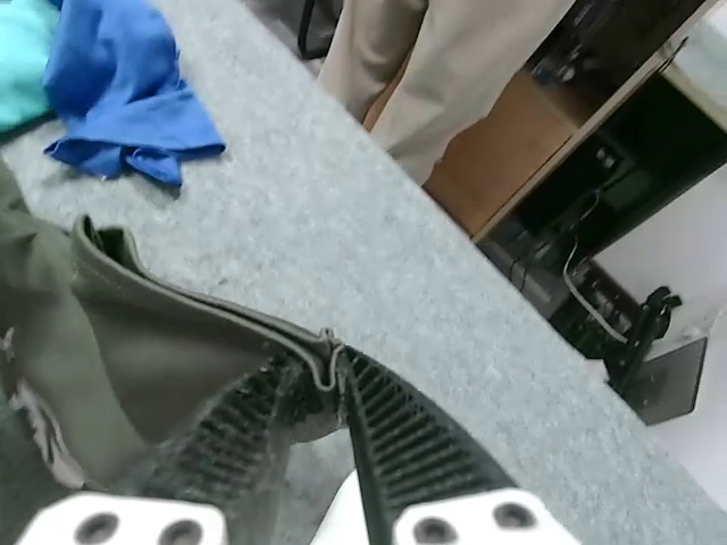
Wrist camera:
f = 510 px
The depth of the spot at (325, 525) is 356 millimetres.
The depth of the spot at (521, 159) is 1300 millimetres.
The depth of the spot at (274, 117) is 546 millimetres.
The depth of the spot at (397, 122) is 871 millimetres.
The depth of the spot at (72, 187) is 418 millimetres.
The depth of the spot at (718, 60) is 1227 millimetres.
